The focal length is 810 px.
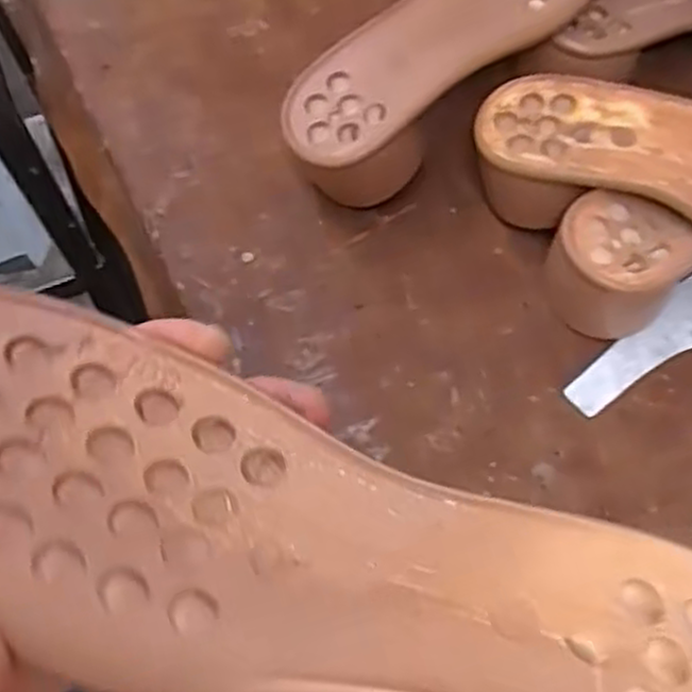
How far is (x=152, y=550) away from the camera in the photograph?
19.6 centimetres

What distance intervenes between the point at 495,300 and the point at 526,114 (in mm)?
98

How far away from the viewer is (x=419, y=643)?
0.595ft

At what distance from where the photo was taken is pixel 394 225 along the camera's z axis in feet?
1.54

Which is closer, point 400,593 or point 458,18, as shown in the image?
point 400,593

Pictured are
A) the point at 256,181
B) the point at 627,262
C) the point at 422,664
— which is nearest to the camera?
the point at 422,664

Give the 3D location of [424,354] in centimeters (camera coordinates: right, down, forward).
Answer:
(4.2, 0.6, 43.4)

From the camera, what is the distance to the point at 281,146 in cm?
48.1

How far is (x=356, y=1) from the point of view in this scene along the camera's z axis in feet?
1.78

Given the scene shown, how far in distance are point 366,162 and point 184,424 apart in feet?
0.79

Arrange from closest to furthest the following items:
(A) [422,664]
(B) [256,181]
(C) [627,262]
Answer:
(A) [422,664] → (C) [627,262] → (B) [256,181]

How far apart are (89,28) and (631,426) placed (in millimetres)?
401

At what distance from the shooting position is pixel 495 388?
42.4 cm

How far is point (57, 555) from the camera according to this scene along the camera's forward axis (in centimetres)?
19.0

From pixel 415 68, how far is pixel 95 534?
0.32 metres

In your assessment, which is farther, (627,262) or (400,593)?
(627,262)

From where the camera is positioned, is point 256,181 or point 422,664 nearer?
point 422,664

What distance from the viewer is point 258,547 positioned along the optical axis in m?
0.20

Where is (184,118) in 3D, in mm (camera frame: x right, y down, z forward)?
(-94, -131, 496)

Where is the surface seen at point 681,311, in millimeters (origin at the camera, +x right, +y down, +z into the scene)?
(183, -17, 439)

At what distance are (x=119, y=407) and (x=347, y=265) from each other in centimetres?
25.3

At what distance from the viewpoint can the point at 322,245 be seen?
0.46 metres
